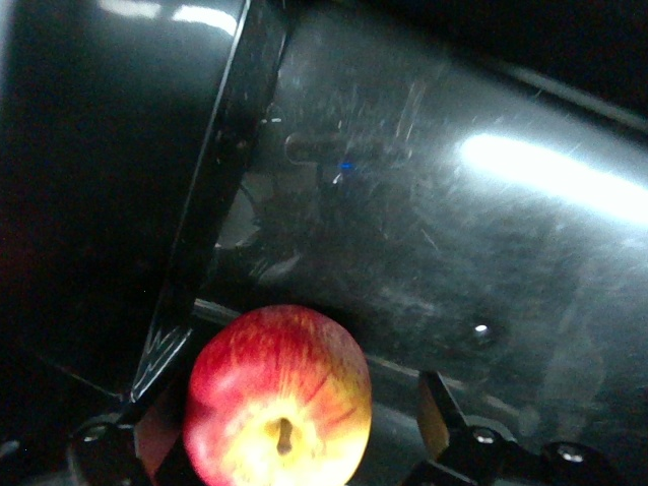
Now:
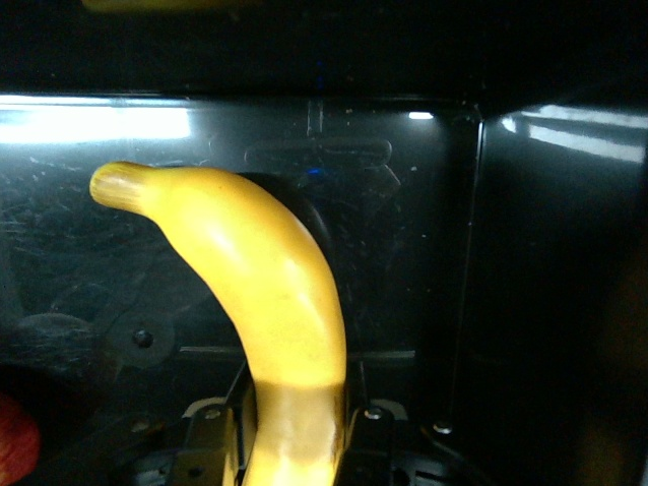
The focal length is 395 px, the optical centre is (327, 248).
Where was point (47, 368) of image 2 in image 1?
[373, 332]
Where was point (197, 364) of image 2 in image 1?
[516, 380]
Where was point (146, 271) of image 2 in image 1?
[525, 281]
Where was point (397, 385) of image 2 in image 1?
out of view
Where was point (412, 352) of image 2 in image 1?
out of view
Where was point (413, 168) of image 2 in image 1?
out of view
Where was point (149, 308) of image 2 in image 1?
[506, 314]
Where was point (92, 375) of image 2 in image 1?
[412, 354]
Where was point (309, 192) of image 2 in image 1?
out of view
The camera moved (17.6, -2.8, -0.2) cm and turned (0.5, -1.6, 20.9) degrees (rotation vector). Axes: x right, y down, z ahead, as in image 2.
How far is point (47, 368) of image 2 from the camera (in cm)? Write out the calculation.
In image 1: (373, 332)
Lens distortion: small
Corrected for the turn = (373, 332) rotated by (-0.5, 1.6, -20.9) degrees = (412, 312)
Shift in x = 412 - 47 = 365 px
Pixels from centre = 412 - 327 = 85 px
Depth = (focal length × move right - pixels from centre × move ahead) / shift = (395 × 17.6 - 85 × (-0.2)) / 365 = (6952 - (-17)) / 365 = 6969 / 365 = 19.1 cm
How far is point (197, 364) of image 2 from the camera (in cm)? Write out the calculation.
In image 1: (516, 380)
Lens distortion: small
Corrected for the turn = (516, 380) rotated by (-0.5, 1.6, -20.9) degrees = (566, 306)
Shift in x = 566 - 197 = 369 px
Pixels from centre = 566 - 327 = 239 px
Depth = (focal length × move right - pixels from centre × move ahead) / shift = (395 × 17.6 - 239 × (-0.2)) / 369 = (6952 - (-47.8)) / 369 = 6999.8 / 369 = 19.0 cm
